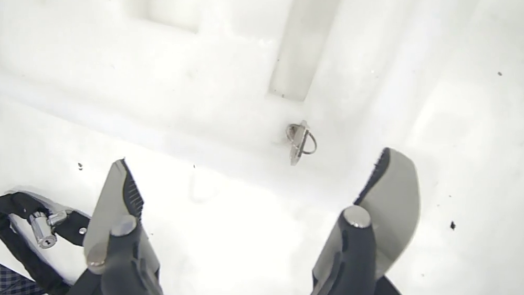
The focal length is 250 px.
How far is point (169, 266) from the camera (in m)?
0.292
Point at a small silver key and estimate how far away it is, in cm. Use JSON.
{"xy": [301, 138], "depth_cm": 15.0}
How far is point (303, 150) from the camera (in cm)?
15.6
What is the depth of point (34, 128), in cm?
25.0
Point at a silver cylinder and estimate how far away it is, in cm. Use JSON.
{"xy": [43, 229], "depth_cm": 27.2}
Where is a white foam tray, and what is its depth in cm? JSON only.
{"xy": [78, 57], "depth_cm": 16.7}
